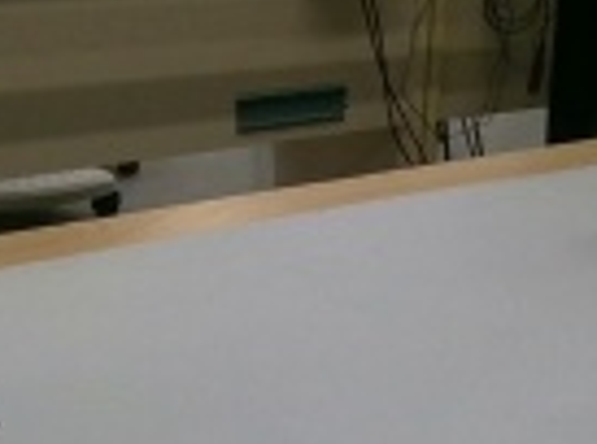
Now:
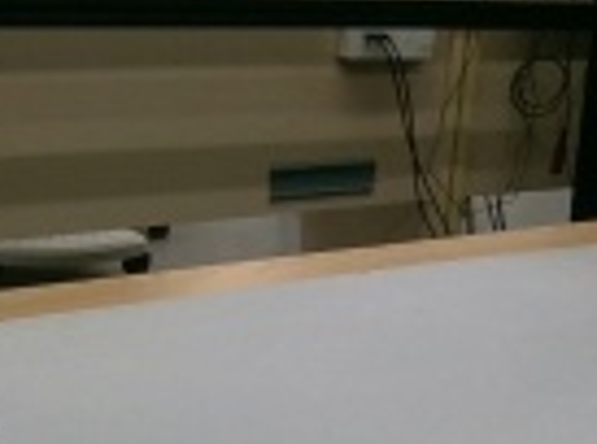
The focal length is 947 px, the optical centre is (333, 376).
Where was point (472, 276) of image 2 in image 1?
[439, 210]
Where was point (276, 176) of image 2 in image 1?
[242, 106]
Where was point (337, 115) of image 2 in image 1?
[303, 39]
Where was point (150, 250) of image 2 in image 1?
[119, 189]
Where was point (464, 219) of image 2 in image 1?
[440, 144]
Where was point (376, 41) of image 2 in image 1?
out of view
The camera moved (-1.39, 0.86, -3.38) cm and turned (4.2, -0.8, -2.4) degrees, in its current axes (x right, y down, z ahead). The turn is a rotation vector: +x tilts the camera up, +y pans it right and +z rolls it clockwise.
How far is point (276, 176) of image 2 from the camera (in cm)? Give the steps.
Match in image 1: (242, 106)
Lens distortion: small
Without the rotation = (242, 106) rotated by (-4.2, 0.8, 2.4) degrees = (267, 177)
Parallax in x = 267 - 276 = -9 px, too small to triangulate
Depth ≈ 165.3 cm
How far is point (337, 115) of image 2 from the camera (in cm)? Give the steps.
Match in image 1: (303, 39)
Lens distortion: small
Without the rotation = (303, 39) rotated by (-4.2, 0.8, 2.4) degrees = (329, 115)
Parallax in x = 329 - 337 = -8 px, too small to triangulate
Depth ≈ 165.1 cm
